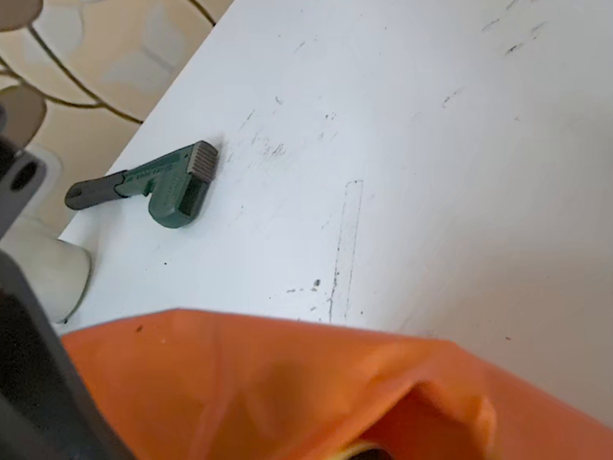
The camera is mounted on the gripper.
From the camera's viewpoint, is the surface at (49, 13) closer in than the surface at (445, 96)?
No

The surface at (444, 112) or the surface at (570, 285): which one is farther away from the camera?
The surface at (444, 112)

nearer the camera? the surface at (370, 300) or the surface at (610, 131)
The surface at (610, 131)

What's the spatial distance between the surface at (370, 300) and the surface at (49, 13)?
438 mm

Looking at this photo, what's the depth of the surface at (138, 10)?
556 mm

Estimate the distance that separates the surface at (610, 131) and the surface at (138, 10).
484 mm

